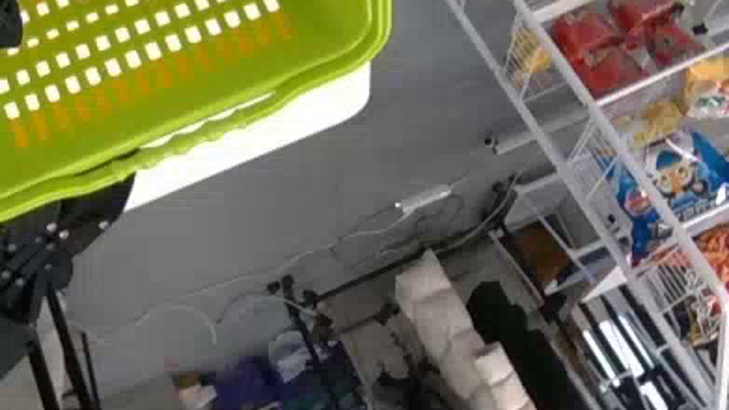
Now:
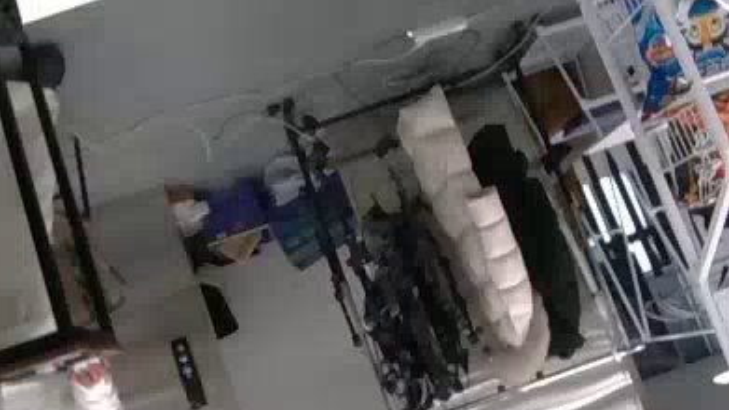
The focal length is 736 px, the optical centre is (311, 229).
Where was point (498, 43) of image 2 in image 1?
[481, 205]
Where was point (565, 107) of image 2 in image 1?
[554, 257]
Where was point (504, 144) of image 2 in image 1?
[501, 299]
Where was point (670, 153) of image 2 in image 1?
[664, 294]
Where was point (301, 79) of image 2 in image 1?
[298, 256]
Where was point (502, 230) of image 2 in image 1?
[512, 385]
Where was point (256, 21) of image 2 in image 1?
[252, 207]
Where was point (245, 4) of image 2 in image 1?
[241, 193]
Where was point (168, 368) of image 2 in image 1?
out of view
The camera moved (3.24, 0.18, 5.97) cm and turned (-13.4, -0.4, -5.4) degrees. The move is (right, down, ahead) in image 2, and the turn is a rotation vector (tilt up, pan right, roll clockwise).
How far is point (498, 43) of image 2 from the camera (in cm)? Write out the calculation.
Same point in image 1: (481, 205)
Lens distortion: small
Without the rotation = (481, 205) rotated by (13.4, 0.4, 5.4) degrees = (502, 45)
Shift in x = 502 - 498 = 4 px, too small to triangulate
Estimated depth: about 347.2 cm
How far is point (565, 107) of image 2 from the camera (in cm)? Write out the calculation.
Same point in image 1: (554, 257)
Lens distortion: small
Without the rotation = (554, 257) rotated by (13.4, 0.4, 5.4) degrees = (568, 107)
Shift in x = 568 - 565 = 3 px, too small to triangulate
Estimated depth: about 361.5 cm
